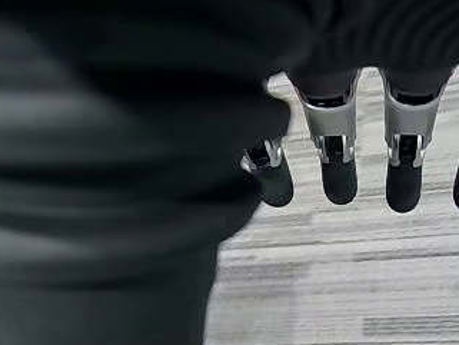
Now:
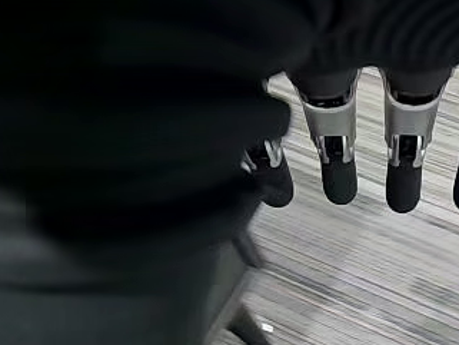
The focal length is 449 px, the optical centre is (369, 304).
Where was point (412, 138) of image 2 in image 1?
on the gripper
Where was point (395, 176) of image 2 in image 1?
on the gripper
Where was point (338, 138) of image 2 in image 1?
on the gripper
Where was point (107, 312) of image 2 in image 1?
on the gripper
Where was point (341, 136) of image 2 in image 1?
on the gripper
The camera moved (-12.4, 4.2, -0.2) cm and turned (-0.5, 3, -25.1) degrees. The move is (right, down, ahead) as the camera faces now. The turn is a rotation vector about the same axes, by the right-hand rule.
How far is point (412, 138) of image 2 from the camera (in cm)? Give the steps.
Same point in image 1: it moves with the camera, so can't triangulate
Depth ≈ 15.5 cm
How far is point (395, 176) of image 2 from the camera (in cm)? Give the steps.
Same point in image 1: it moves with the camera, so can't triangulate
Depth ≈ 17.8 cm
